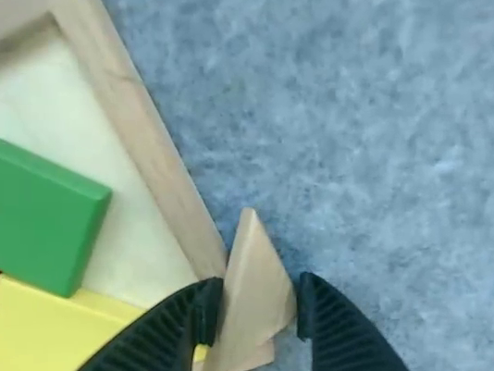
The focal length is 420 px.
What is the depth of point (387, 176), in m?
0.110
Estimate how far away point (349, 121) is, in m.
0.106
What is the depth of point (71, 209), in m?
0.109
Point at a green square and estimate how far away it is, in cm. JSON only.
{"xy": [33, 215], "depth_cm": 11.0}
